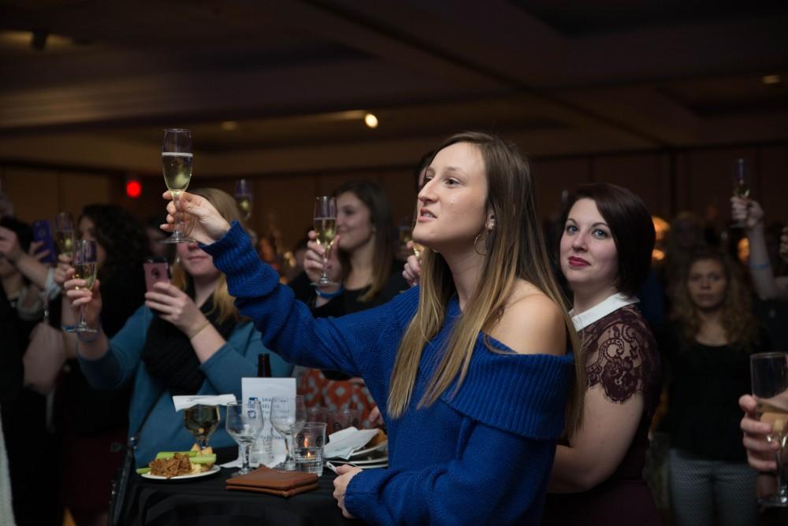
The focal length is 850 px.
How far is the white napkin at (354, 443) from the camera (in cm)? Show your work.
Opposite edges: (324, 457), (378, 430)
Actual span ≈ 17.3 cm
Span in the image = √((378 − 324)² + (457 − 430)²) = 60 px
Depth = focal length × actual span ÷ span in the image = 850 × 17.3 ÷ 60 = 245.1 cm
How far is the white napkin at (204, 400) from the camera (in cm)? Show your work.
Opposite edges: (173, 404), (235, 397)
Actual span ≈ 18.1 cm
Span in the image = √((235 − 173)² + (404 − 397)²) = 62 px
Depth = focal length × actual span ÷ span in the image = 850 × 18.1 ÷ 62 = 248.1 cm
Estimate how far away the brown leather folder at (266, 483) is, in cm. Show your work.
Opposite edges: (232, 476), (316, 487)
Actual span ≈ 20.5 cm
Span in the image = √((316 − 232)² + (487 − 476)²) = 85 px
Depth = focal length × actual span ÷ span in the image = 850 × 20.5 ÷ 85 = 205.0 cm
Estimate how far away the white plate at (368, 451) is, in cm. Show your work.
Opposite edges: (351, 454), (387, 450)
Actual span ≈ 10.2 cm
Span in the image = √((387 − 351)² + (454 − 450)²) = 36 px
Depth = focal length × actual span ÷ span in the image = 850 × 10.2 ÷ 36 = 240.8 cm
